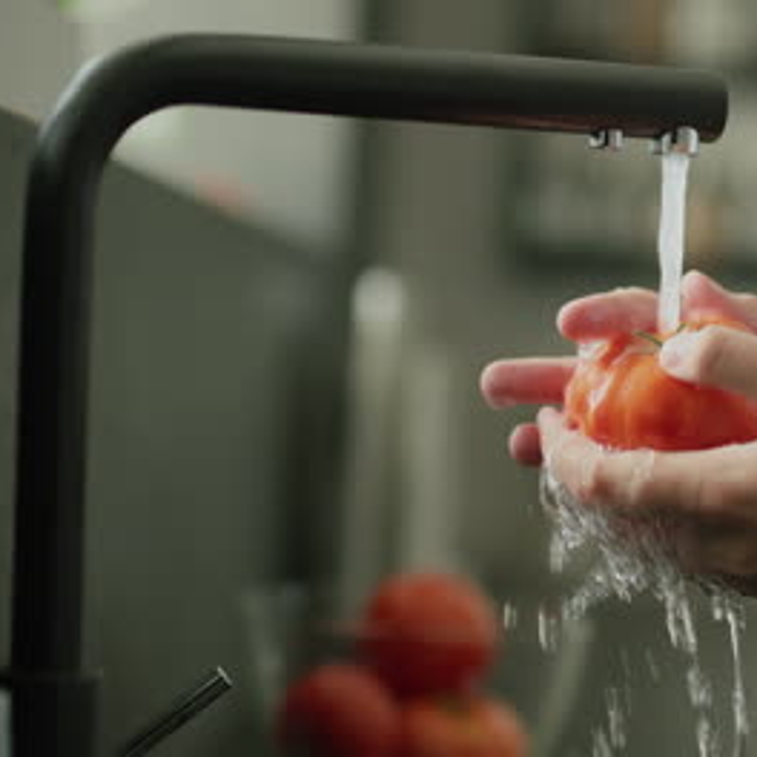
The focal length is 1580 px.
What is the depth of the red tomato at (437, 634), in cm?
128.1
